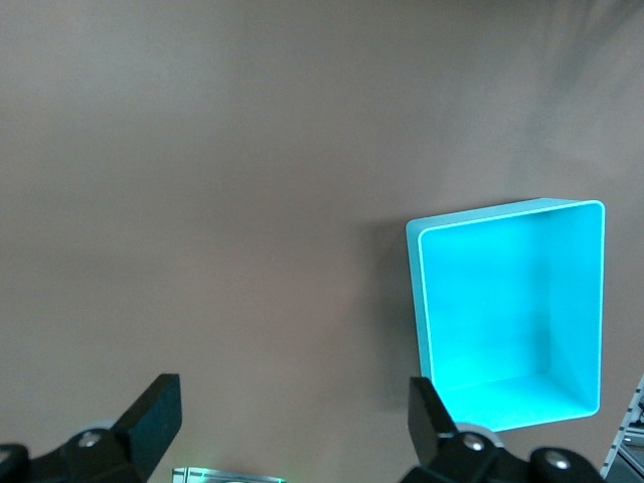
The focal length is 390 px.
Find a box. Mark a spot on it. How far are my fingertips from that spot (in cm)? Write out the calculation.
Where the fingertips would meet: at (298, 384), depth: about 16.4 cm
Box: at (508, 307), depth: about 62.7 cm
Forward = object depth - fingertip depth = 62.7 - 16.4 = 46.3 cm
Right of the fingertips: about 30.9 cm
Down from the fingertips: about 4.4 cm
Distance = sqrt(forward^2 + right^2 + down^2) = sqrt(46.3^2 + 30.9^2 + 4.4^2) = 55.8 cm
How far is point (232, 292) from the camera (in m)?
0.60
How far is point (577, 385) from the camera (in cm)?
60.6
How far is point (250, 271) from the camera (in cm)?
59.0
